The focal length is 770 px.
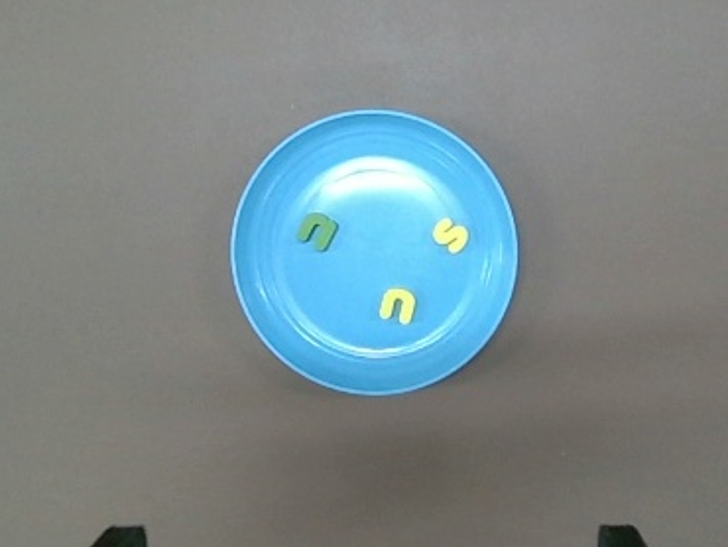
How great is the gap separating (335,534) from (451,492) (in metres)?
0.093

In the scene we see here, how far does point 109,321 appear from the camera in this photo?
0.576 meters

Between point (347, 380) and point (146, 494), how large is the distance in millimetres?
182

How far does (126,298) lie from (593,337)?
34.2 cm

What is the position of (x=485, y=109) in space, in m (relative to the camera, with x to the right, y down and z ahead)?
(0.086, -0.117, 0.533)

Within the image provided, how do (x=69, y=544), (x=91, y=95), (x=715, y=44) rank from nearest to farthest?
1. (x=715, y=44)
2. (x=91, y=95)
3. (x=69, y=544)

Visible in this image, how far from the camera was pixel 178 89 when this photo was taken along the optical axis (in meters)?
0.552

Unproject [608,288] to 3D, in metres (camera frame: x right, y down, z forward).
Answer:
(0.177, 0.011, 0.539)

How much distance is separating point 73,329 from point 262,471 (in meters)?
0.174

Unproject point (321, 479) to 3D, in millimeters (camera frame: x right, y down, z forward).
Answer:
(-31, 153, 575)

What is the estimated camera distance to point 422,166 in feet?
1.761

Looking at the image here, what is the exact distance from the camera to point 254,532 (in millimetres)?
584

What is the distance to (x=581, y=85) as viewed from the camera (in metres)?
0.525

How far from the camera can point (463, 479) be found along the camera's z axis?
565 millimetres

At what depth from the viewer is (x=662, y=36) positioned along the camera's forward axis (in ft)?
1.690

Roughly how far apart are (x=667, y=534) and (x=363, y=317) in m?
0.279

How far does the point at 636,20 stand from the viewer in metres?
0.516

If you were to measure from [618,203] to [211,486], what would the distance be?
1.199 ft

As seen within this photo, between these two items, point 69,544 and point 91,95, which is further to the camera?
point 69,544

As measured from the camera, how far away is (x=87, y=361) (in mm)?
581

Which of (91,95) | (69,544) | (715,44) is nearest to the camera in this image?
(715,44)

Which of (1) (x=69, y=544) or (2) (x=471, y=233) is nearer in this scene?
(2) (x=471, y=233)

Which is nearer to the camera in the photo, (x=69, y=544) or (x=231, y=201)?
(x=231, y=201)
